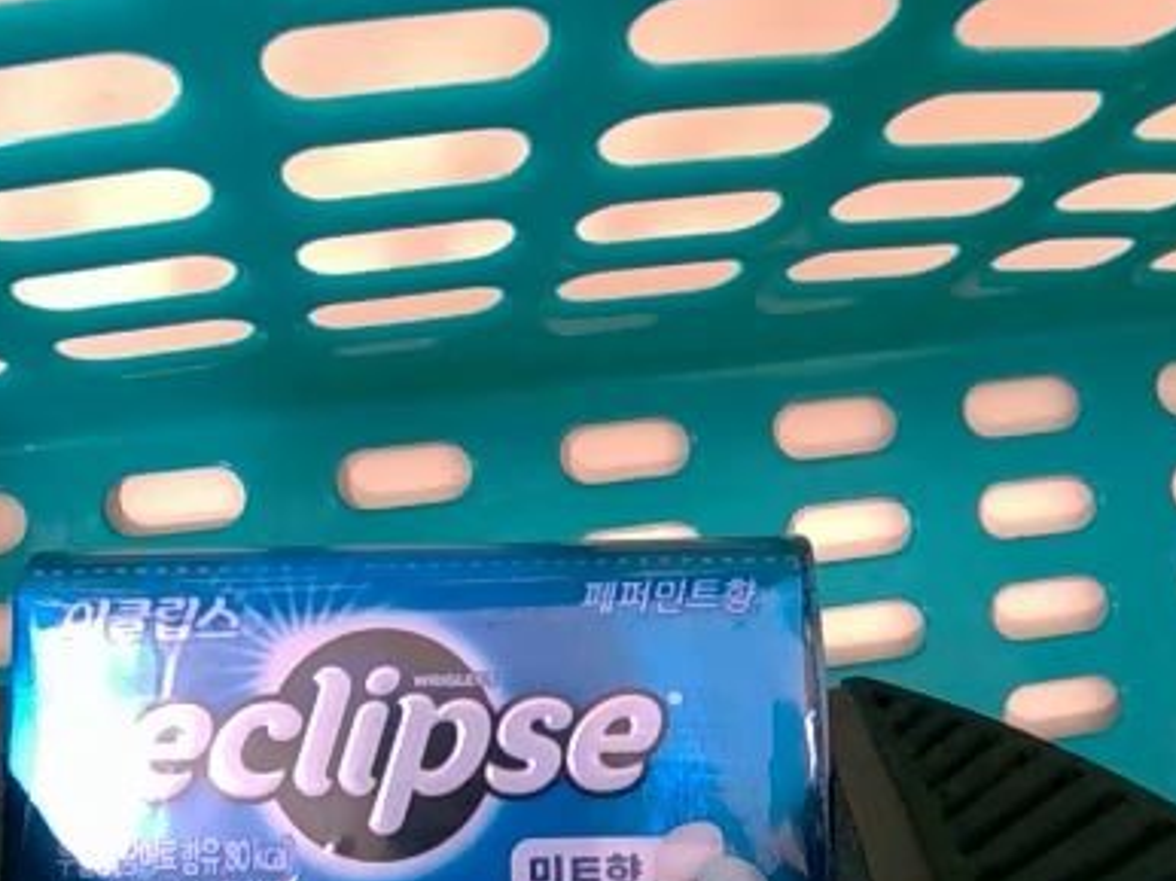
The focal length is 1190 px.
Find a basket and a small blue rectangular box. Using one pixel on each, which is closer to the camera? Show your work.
Basket: at (994, 248), depth ~ 17.4 cm
Small blue rectangular box: at (507, 745), depth ~ 10.6 cm
Depths: 10.6 < 17.4
Closer to the camera: small blue rectangular box
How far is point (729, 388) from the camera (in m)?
0.203
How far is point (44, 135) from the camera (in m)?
0.111
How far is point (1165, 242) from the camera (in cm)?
18.1
